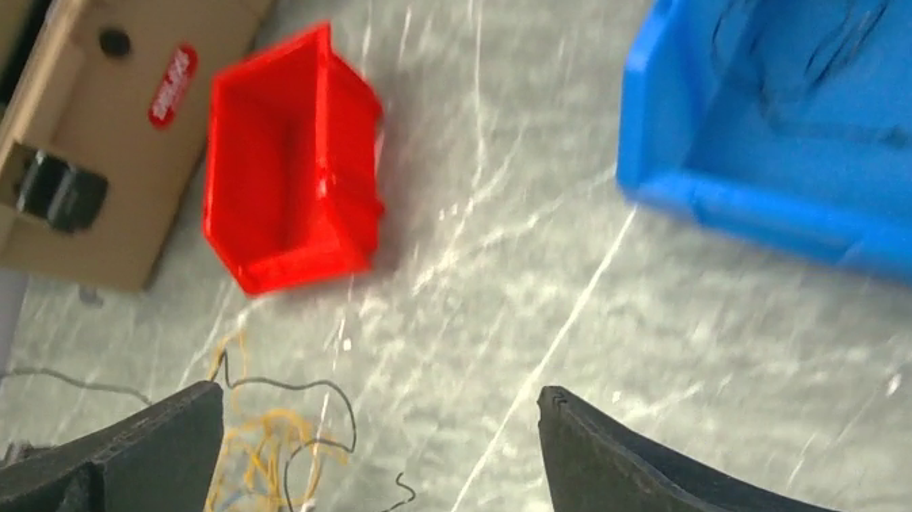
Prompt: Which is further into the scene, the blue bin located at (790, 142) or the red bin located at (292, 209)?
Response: Looks like the red bin.

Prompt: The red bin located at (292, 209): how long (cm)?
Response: I'd put the red bin located at (292, 209) at 18.7 cm.

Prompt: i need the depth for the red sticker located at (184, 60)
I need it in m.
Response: 0.527 m from the camera.

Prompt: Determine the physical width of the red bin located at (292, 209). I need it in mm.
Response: That'd be about 131 mm.

